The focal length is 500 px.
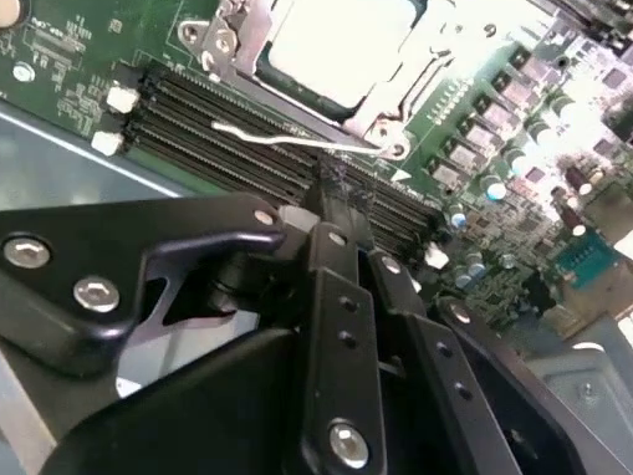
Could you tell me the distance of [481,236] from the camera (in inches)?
9.37

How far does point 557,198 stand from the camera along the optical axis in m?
0.22

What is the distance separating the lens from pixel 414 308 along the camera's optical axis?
0.11 meters

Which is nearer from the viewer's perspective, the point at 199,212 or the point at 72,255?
the point at 72,255

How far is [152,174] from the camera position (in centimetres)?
21.4

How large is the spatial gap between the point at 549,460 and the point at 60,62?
203 mm

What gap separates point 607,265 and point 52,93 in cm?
25.5

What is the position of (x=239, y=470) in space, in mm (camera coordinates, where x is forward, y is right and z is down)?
(60, -10, 29)

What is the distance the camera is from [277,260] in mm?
110

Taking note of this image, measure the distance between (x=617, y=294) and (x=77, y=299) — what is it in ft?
0.75

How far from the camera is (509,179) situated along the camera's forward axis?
0.22m

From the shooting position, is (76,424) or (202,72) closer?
(76,424)

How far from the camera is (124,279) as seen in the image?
0.08 meters

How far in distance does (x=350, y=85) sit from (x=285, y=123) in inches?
1.27

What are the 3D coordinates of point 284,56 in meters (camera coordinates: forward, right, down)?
(0.179, -0.012, -0.066)

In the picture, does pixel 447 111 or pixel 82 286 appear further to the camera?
pixel 447 111

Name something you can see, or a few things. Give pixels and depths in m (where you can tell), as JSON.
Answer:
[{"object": "green motherboard", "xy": [62, 54], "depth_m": 0.185}, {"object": "cpu cover", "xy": [379, 123], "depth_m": 0.196}, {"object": "thin wire lever", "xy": [300, 141]}]

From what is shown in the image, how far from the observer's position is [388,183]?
8.68 inches
